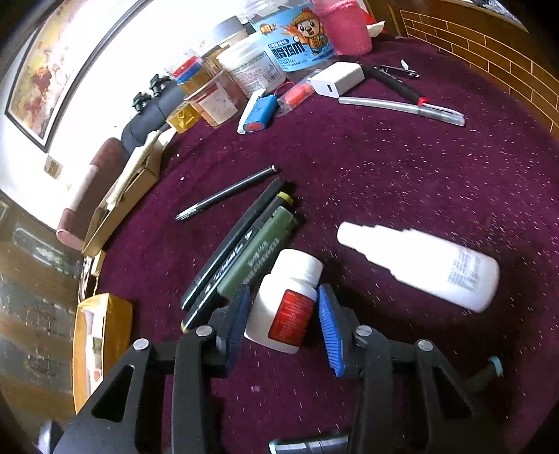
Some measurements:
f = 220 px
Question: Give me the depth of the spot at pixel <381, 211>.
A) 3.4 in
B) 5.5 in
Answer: B) 5.5 in

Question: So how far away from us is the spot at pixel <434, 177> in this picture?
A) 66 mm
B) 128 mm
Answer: B) 128 mm

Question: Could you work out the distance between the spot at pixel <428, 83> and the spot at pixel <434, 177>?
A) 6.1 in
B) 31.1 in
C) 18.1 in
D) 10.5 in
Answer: A) 6.1 in

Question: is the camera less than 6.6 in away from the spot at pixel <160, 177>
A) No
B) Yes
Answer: A) No

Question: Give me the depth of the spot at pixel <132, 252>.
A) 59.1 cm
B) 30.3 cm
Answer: B) 30.3 cm

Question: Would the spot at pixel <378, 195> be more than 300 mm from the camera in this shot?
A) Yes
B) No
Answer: B) No

